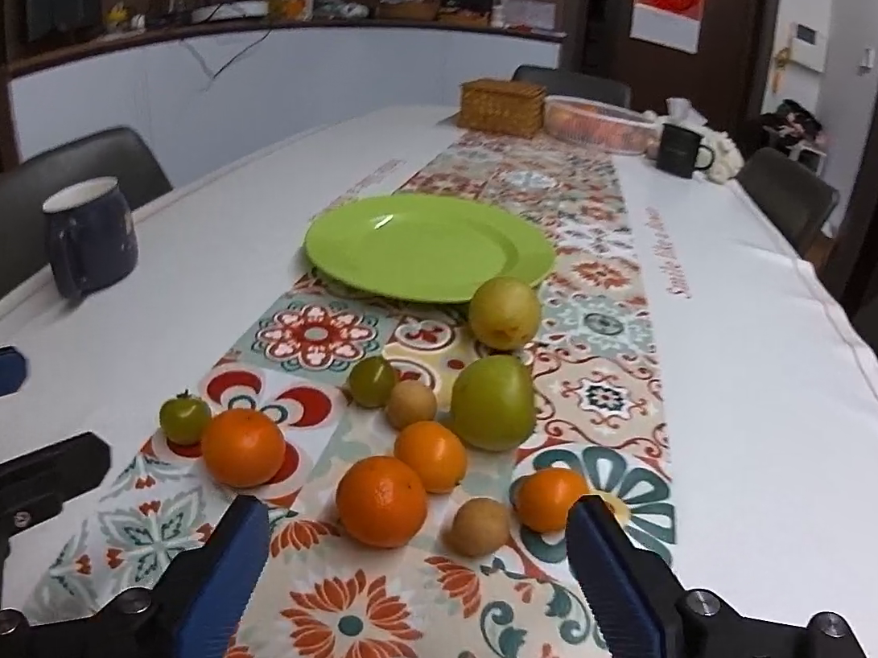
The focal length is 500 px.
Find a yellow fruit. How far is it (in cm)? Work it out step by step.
Location: (412, 401)
Edges: (385, 409), (435, 394)
Span in pixels = √((435 − 385)² + (409 − 394)²) = 52 px
Real span ≈ 2.8 cm
Depth = focal length × real span / span in pixels = 500 × 2.8 / 52 = 26.9 cm
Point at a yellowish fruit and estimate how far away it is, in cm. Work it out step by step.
Location: (501, 307)
Edges: (472, 297), (537, 329)
Span in pixels = √((537 − 472)² + (329 − 297)²) = 72 px
Real span ≈ 4.6 cm
Depth = focal length × real span / span in pixels = 500 × 4.6 / 72 = 31.9 cm
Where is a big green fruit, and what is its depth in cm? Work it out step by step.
Location: (492, 397)
Edges: (493, 355), (493, 450)
Span in pixels = 450 − 355 = 95 px
Real span ≈ 4.8 cm
Depth = focal length × real span / span in pixels = 500 × 4.8 / 95 = 25.3 cm
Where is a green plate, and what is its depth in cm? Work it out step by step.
Location: (403, 245)
Edges: (306, 235), (553, 262)
Span in pixels = √((553 − 306)² + (262 − 235)²) = 248 px
Real span ≈ 21.8 cm
Depth = focal length × real span / span in pixels = 500 × 21.8 / 248 = 44.0 cm
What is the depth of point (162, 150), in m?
1.088
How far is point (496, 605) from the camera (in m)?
0.195
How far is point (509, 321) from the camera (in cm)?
31.0
